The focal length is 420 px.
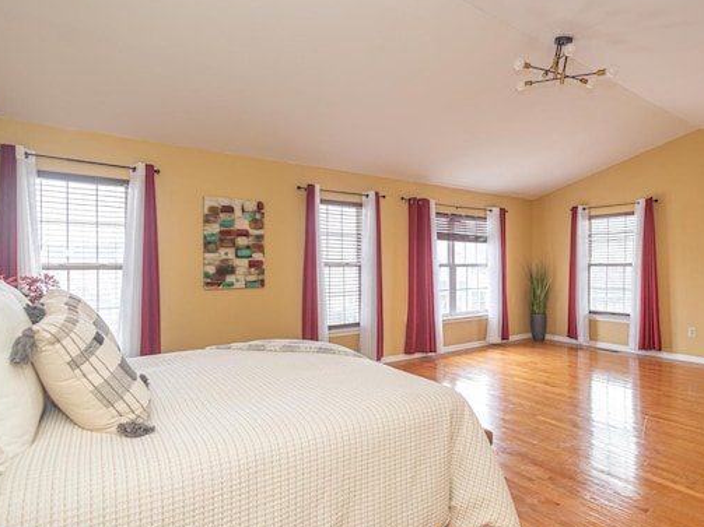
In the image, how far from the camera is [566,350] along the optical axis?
224 inches

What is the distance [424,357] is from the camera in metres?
5.46

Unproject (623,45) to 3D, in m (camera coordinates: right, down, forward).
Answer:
(1.97, -1.59, 2.91)

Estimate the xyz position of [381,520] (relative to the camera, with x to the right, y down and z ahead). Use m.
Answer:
(0.10, 0.85, 1.39)

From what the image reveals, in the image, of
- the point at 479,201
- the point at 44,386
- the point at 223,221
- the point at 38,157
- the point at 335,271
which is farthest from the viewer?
the point at 479,201

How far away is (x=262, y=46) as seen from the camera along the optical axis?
281 cm

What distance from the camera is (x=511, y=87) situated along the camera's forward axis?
139 inches

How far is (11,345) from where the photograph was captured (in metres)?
1.20

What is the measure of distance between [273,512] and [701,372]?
17.2 ft

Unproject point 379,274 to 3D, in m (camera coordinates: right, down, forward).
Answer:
(0.34, 0.13, 4.91)

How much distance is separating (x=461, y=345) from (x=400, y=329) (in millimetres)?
1175

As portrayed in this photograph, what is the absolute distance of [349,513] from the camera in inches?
52.3

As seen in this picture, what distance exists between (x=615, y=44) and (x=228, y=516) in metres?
3.62

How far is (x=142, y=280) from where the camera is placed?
369 centimetres

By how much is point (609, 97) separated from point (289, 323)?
3.87m

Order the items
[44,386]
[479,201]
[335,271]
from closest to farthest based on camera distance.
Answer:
[44,386]
[335,271]
[479,201]

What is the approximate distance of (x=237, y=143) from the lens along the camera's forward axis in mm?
4042

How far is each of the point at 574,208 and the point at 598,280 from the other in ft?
3.60

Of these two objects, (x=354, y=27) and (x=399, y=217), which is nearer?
(x=354, y=27)

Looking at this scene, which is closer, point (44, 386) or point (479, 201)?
point (44, 386)

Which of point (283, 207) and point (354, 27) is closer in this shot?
point (354, 27)

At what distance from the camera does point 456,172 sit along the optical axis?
17.4 ft

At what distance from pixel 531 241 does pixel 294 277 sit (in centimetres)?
428
